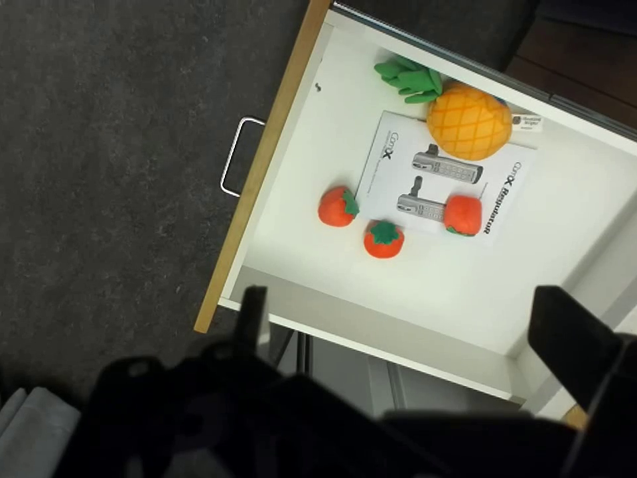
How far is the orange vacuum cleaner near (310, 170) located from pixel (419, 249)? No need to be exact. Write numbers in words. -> no orange vacuum cleaner in view
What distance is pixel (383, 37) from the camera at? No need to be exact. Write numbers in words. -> fifty centimetres
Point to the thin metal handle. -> (231, 151)
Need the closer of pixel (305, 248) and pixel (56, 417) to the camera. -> pixel (305, 248)
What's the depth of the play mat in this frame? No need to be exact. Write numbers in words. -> can't see any play mat
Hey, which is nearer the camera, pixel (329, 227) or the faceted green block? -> no faceted green block in view
